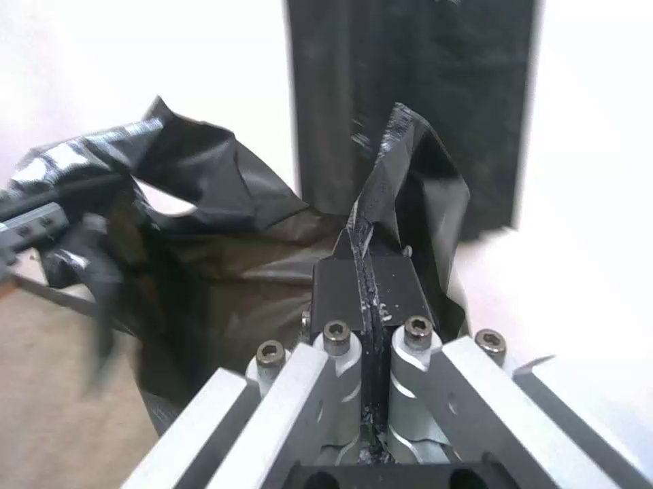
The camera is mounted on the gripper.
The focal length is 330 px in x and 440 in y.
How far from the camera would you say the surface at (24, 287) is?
0.865 m or so.
